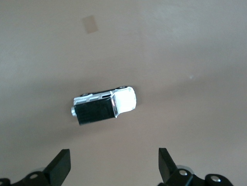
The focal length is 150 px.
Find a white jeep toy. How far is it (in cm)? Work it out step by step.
Pixel: (105, 106)
Opposite edges: (71, 112), (135, 98)
Span in pixels = √((135 − 71)² + (112 − 98)²) = 66 px
Physical span ≈ 13.2 cm
Distance from the camera = focal length × physical span ÷ span in pixels = 150 × 13.2 ÷ 66 = 30.0 cm
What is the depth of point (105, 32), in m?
0.295
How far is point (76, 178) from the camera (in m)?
0.374
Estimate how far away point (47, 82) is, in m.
0.306
